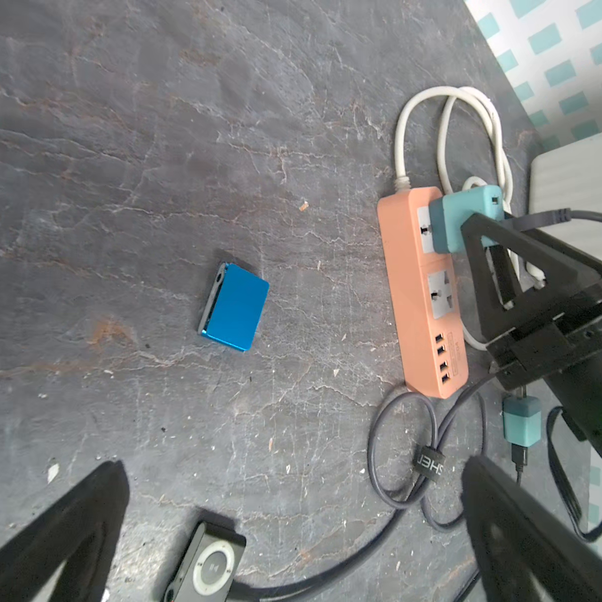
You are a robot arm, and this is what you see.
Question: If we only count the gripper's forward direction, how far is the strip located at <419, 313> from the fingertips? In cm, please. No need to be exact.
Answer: 16 centimeters

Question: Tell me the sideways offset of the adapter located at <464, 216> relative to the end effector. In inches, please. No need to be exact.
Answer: 5 inches right

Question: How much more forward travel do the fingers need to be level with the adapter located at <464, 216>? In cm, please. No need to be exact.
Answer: 18 centimeters

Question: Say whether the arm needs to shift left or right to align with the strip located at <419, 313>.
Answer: right

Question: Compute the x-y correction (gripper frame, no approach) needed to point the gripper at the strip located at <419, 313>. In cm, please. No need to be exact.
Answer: 10 centimeters right and 4 centimeters down

